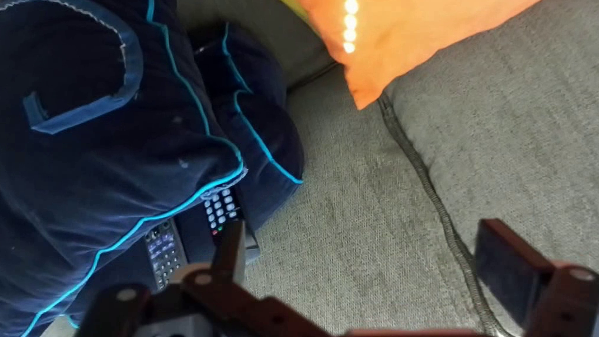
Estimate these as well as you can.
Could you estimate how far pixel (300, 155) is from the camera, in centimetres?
I'd say 55.9 cm.
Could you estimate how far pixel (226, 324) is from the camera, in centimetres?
I'd say 9.4 cm.
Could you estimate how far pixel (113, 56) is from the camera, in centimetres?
I'd say 38.0 cm.
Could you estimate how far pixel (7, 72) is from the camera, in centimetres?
I'd say 39.7 cm.
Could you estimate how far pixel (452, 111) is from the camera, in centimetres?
I'd say 58.1 cm.
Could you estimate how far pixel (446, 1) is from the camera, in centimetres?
I'd say 45.4 cm.
